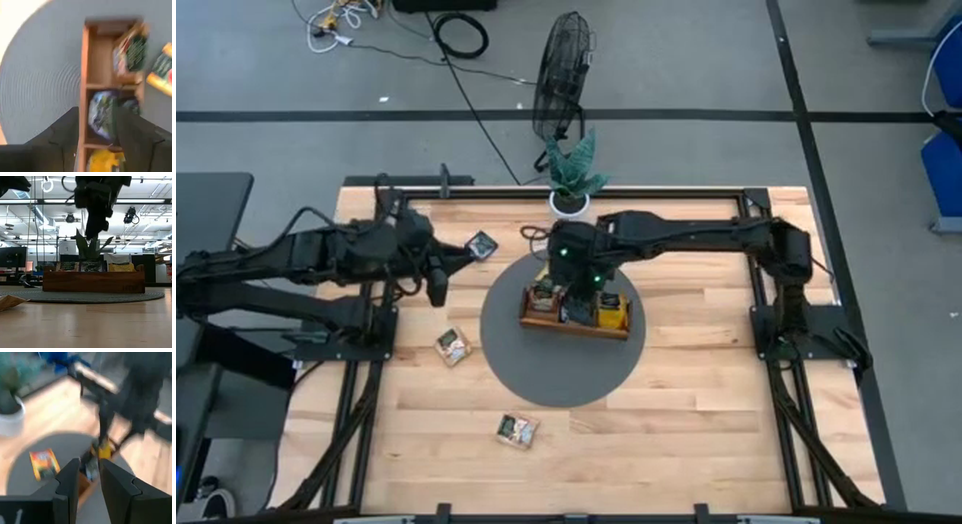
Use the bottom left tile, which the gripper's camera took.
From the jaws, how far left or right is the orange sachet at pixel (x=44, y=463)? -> 9.6cm left
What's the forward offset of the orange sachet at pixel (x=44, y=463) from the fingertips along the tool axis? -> 27.2cm
